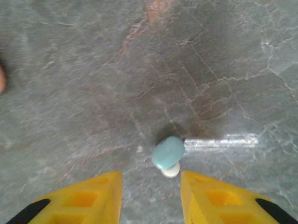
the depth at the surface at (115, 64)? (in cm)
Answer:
10.0 centimetres or so.
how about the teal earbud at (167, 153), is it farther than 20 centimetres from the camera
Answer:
No
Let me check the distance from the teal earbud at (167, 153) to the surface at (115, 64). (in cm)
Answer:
Around 5.8 centimetres, point to point.
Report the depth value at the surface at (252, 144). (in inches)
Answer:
Somewhere near 4.0 inches.
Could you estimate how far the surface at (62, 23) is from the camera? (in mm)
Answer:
Somewhere near 98 millimetres.
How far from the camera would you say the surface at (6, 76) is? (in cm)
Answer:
Around 12.0 centimetres.
